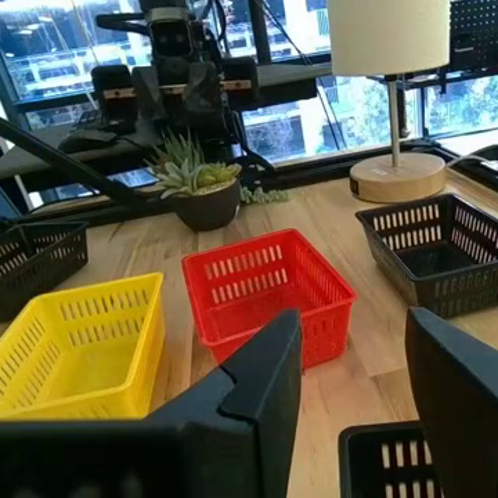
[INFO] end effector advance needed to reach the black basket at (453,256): 13.5 in
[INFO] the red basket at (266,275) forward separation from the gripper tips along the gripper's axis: 12.4 in
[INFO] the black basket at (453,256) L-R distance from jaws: Right by 5.3 in
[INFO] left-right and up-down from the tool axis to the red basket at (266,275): Left by 2.3 in, down by 4.9 in
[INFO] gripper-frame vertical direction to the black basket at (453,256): Down
